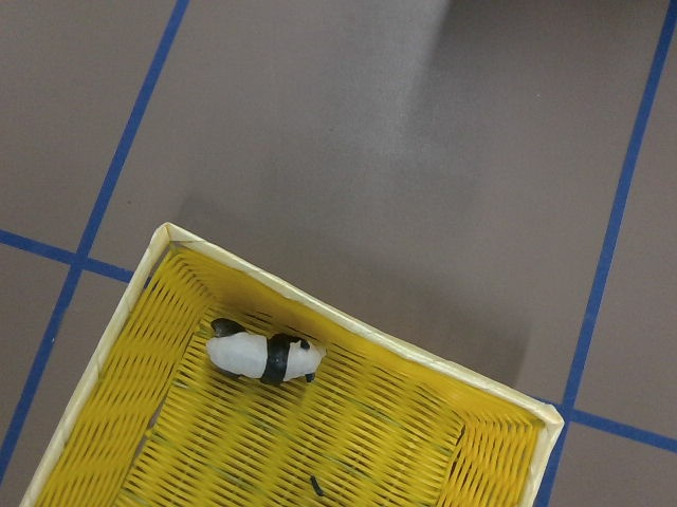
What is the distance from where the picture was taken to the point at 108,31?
41.1 centimetres

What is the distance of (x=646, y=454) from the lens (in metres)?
0.383

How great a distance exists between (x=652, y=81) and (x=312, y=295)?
0.346 meters

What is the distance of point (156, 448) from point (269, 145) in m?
0.252

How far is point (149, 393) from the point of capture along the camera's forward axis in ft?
1.171

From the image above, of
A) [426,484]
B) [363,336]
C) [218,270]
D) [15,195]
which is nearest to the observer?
[363,336]

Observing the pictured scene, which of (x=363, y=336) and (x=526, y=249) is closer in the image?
(x=363, y=336)

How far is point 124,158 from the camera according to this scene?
398mm

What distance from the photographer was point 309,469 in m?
0.367

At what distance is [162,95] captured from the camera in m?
0.406

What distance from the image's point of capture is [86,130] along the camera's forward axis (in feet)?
1.313

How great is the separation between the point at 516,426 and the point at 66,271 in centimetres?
35.5

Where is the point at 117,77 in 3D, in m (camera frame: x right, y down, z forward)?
(-0.184, -0.146, 0.407)

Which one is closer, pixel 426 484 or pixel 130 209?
pixel 426 484

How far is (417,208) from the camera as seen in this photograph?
401 mm

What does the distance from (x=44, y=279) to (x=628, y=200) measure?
0.480 metres

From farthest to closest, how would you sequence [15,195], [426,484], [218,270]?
[15,195] → [426,484] → [218,270]

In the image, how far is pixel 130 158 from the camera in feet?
1.308

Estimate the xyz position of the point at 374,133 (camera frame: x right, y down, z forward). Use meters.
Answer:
(0.030, -0.099, 0.407)

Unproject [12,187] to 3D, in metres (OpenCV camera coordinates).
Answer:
(-0.264, -0.052, 0.393)

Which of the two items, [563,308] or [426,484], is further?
[563,308]

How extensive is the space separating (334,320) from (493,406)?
0.120 metres

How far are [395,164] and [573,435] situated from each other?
25.9 cm
